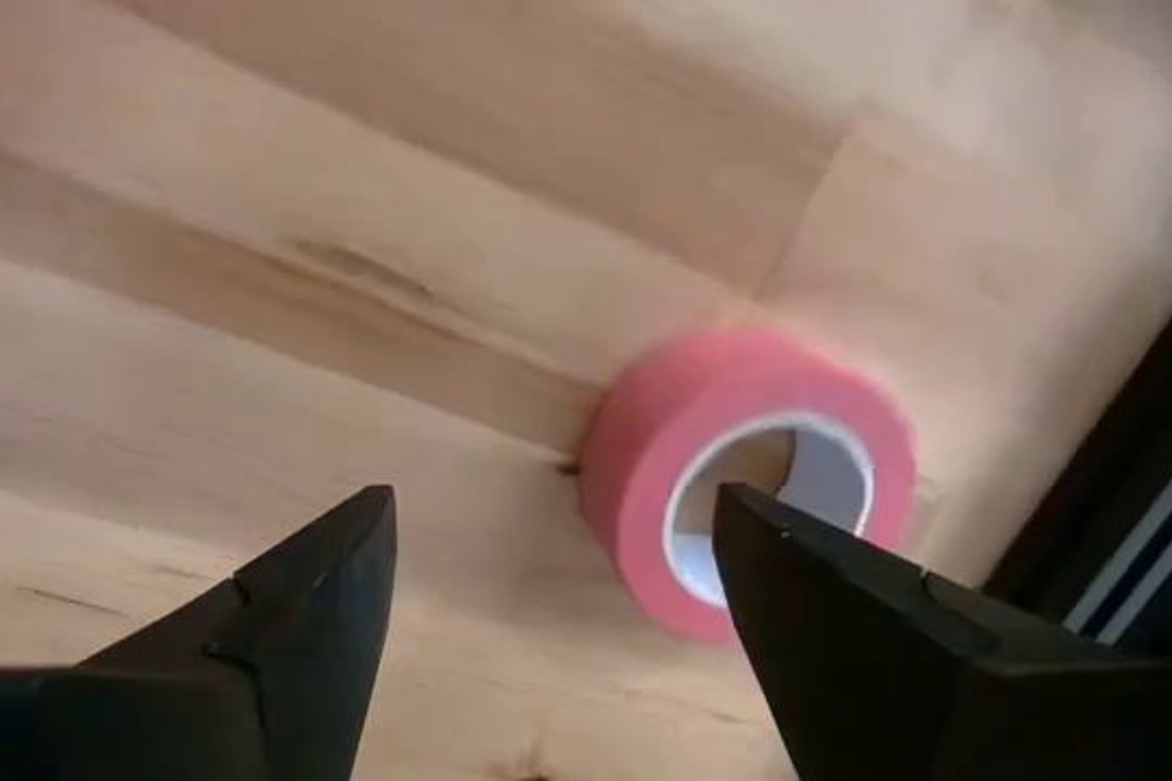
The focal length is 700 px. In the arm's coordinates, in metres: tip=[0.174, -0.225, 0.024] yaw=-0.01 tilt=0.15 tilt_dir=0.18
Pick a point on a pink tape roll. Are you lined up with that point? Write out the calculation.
Pink tape roll: pixel (725, 387)
Where the gripper would land: (518, 417)
Error right in the picture ≈ 0.035 m
Error up in the picture ≈ 0.013 m
Picture right, in the arm's axes = (cos(yaw), sin(yaw)) = (cos(-0.01), sin(-0.01)) = (1.000, -0.010)
Picture up, in the arm's axes = (-sin(yaw), cos(yaw)) = (0.010, 1.000)
Move = error right × picture right + error up × picture up = 0.035 × (1.000, -0.010) + 0.013 × (0.010, 1.000) = (0.035, 0.013) m
Target = tip + move = (0.174, -0.225) + (0.035, 0.013) = (0.209, -0.212) m
Distance to move = √(0.035² + 0.013²) = 0.037 m
Lined up (within 0.02 m)? 0.037 ≥ 0.02, so no
